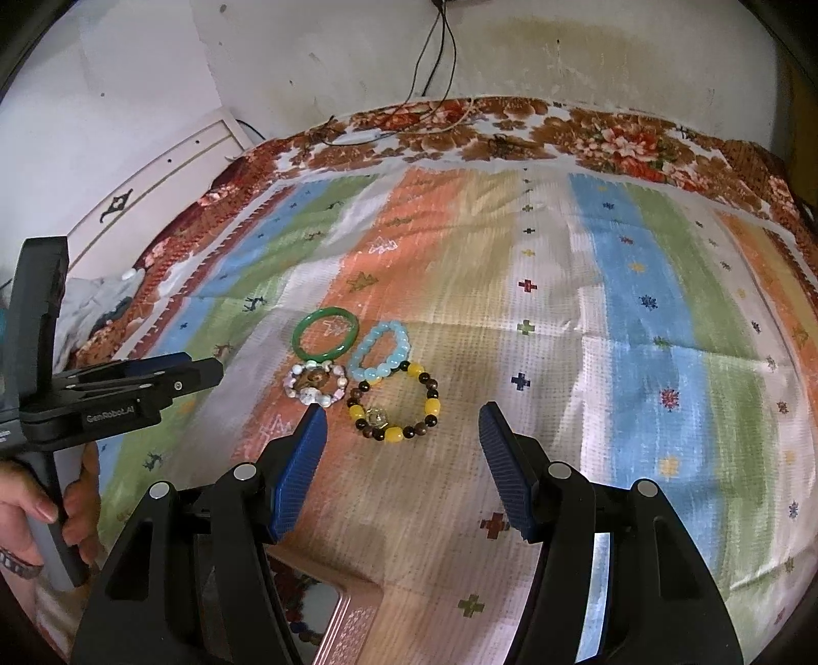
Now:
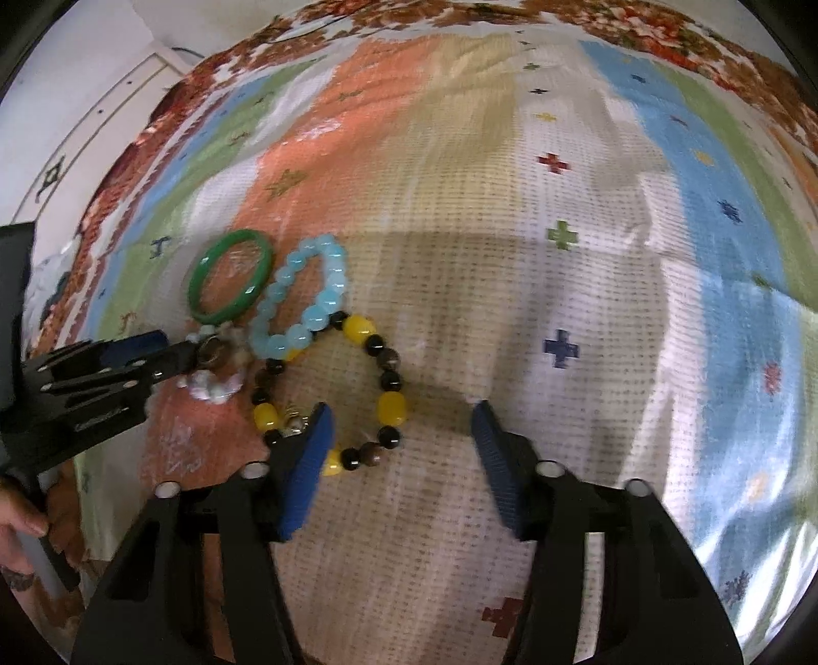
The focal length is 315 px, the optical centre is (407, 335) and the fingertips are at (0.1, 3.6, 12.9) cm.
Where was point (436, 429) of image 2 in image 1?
[455, 418]
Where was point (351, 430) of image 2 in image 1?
[409, 419]
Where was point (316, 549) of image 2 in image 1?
[382, 485]
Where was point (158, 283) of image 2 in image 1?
[255, 329]
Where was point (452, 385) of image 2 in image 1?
[463, 398]
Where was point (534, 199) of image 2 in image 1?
[513, 308]
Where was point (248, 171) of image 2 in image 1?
[331, 266]
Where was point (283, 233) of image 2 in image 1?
[364, 315]
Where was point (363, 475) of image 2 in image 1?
[414, 442]
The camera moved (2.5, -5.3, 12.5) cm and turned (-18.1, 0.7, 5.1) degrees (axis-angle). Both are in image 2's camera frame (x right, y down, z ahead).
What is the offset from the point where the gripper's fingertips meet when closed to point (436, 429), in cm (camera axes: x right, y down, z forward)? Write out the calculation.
In image 1: (455, 418)
Lens distortion: small
Corrected for the turn = (455, 418) rotated by (18.1, -0.7, -5.1) degrees = (452, 312)
Shift in y = 312 − 429 = -117 px
Pixels from centre = 312 − 335 = -23 px
Depth = (focal length × move down − pixels from centre × move ahead) ÷ shift = (315 × (-5.3) − (-23) × 12.5) ÷ (-117) = (-1669.5 − (-287.5)) ÷ (-117) = -1382 ÷ (-117) = 11.8 cm
Right of the camera = (x − centre x) × depth ÷ focal length = (436 − 407) × 11.8 ÷ 315 = 1.1 cm
Down from the camera = (y − centre y) × depth ÷ focal length = (429 − 335) × 11.8 ÷ 315 = 3.5 cm
From the fingertips = (right, down, depth) − fingertips = (1.1, 3.5, 11.8) − (0.1, 3.6, 12.9) = (1.0, -0.1, -1.1) cm
Between the fingers? yes
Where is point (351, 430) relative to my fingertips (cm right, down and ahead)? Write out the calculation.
In image 1: (409, 419)
Lens distortion: small
Corrected for the turn = (409, 419) rotated by (18.1, -0.7, -5.1) degrees = (408, 317)
Shift in y = 317 − 430 = -113 px
Pixels from centre = 317 − 335 = -18 px
Depth = (focal length × move down − pixels from centre × move ahead) ÷ shift = (315 × (-5.3) − (-18) × 12.5) ÷ (-113) = (-1669.5 − (-225)) ÷ (-113) = -1444.5 ÷ (-113) = 12.8 cm
Right of the camera ≈ -2.4 cm
Down from the camera ≈ 4.0 cm
From the fingertips = (right, down, depth) − fingertips = (-2.4, 4.0, 12.8) − (0.1, 3.6, 12.9) = (-2.5, 0.4, -0.1) cm
Between the fingers? maybe
